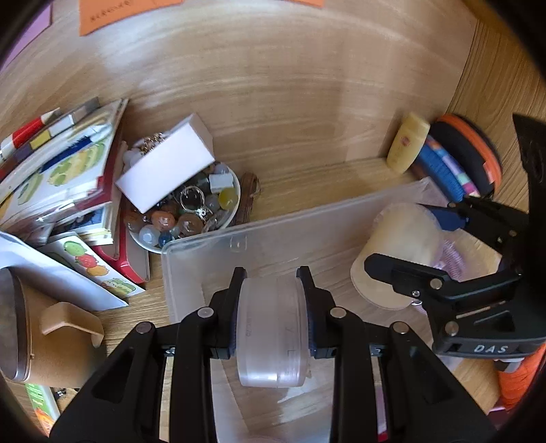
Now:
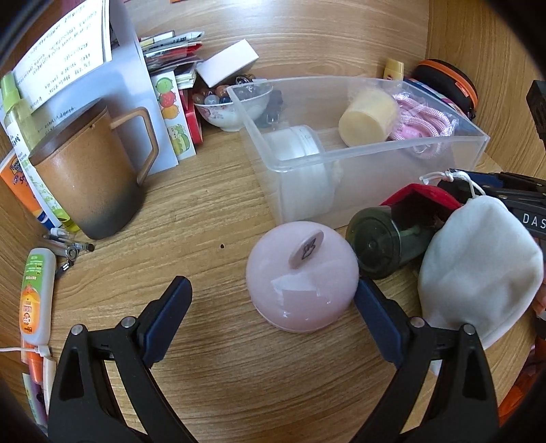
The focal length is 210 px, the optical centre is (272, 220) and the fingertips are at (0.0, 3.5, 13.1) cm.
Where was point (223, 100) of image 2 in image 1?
[165, 240]
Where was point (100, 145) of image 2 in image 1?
[48, 360]
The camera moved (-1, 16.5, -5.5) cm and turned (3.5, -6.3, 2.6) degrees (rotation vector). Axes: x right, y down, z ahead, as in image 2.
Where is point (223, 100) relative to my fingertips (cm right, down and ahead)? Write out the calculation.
In image 1: (165, 240)
Lens distortion: too large to triangulate
Estimated depth ≈ 20.9 cm
Right of the camera ≈ -5.6 cm
Down from the camera ≈ -13.8 cm
Offset = (right, down, depth) - fingertips = (-5.6, -13.8, 20.9) - (0.0, 3.5, 13.1) = (-5.6, -17.3, 7.8) cm
Between the fingers? no
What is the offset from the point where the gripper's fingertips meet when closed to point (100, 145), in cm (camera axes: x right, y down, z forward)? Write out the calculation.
In image 1: (48, 360)
Lens distortion: too large to triangulate
Estimated depth ≈ 11.5 cm
Right of the camera ≈ -13.5 cm
Down from the camera ≈ -5.9 cm
Offset = (right, down, depth) - fingertips = (-13.5, -5.9, 11.5) - (0.0, 3.5, 13.1) = (-13.5, -9.4, -1.6) cm
Between the fingers? no
